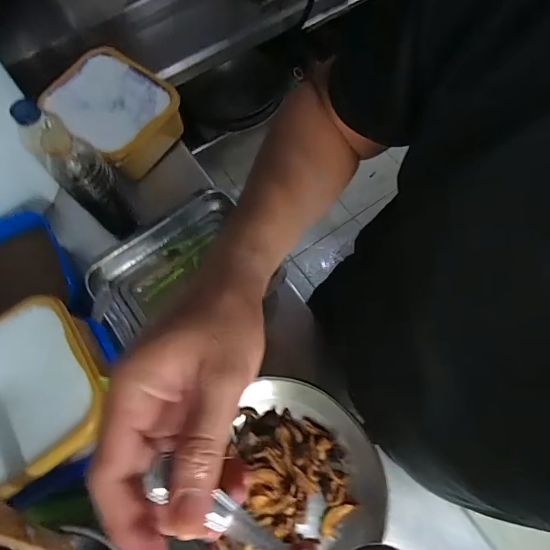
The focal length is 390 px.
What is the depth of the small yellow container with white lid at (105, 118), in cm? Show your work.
Opposite edges: (69, 67), (170, 149)
Real size ≈ 21.3 cm
Apparent size = √((170 − 69)² + (149 − 67)²) = 130 px
Distance = focal length × real size / apparent size = 390 × 21.3 / 130 = 63.9 cm
